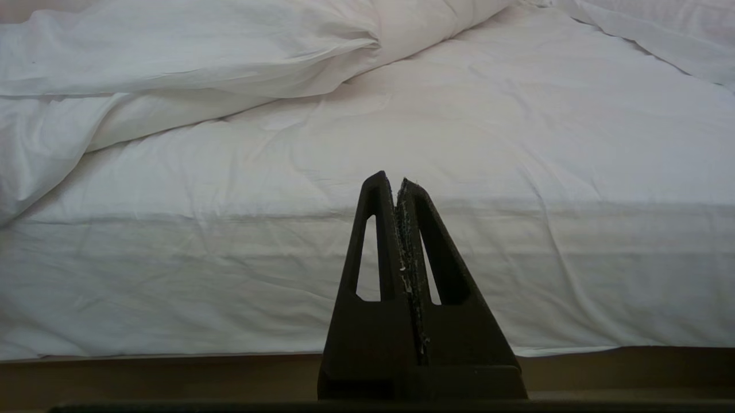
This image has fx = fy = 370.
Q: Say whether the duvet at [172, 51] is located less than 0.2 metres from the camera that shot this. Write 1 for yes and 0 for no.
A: 0
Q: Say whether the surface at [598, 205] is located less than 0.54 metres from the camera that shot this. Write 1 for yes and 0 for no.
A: 1
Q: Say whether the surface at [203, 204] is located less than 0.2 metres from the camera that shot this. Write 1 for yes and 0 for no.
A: 0
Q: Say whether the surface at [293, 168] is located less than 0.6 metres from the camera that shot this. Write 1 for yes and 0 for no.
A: 1
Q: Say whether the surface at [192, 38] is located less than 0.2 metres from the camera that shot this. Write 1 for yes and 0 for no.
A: 0
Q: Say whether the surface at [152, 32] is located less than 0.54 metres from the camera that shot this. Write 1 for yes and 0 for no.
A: 1
